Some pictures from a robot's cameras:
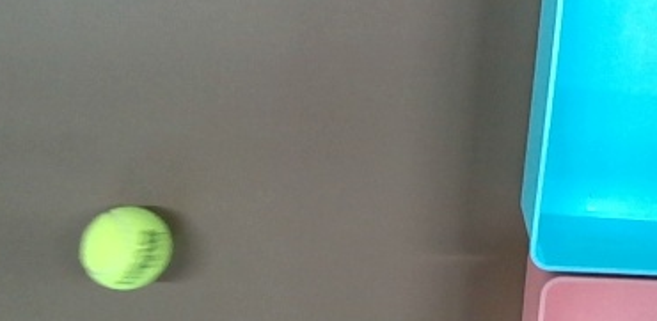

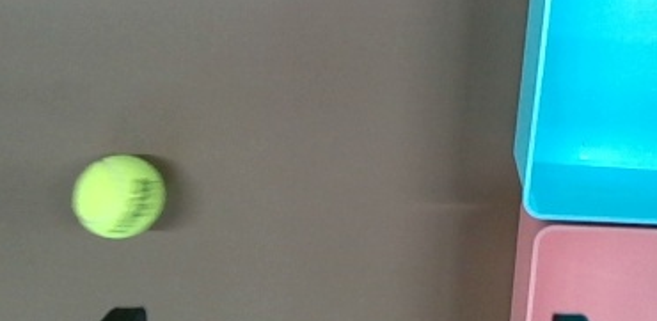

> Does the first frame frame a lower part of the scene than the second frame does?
no
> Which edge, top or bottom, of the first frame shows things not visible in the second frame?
top
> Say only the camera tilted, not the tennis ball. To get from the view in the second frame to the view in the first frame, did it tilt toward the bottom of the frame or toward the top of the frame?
toward the top of the frame
